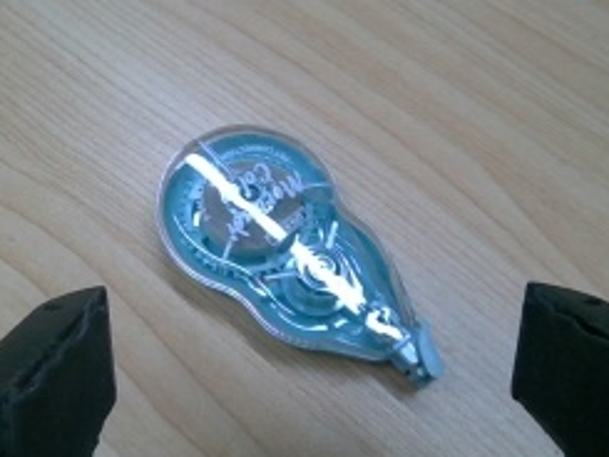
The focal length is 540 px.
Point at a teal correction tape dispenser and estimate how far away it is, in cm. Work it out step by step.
Position in the image: (262, 234)
Edges: (183, 149), (421, 386)
Size in pixels = sqrt((421 - 183)^2 + (386 - 149)^2) = 336 px
Physical size ≈ 9.3 cm
Distance from the camera = focal length * physical size / size in pixels = 540 * 9.3 / 336 = 14.9 cm
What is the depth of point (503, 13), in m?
0.203
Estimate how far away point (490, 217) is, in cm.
16.9
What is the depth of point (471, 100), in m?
0.186
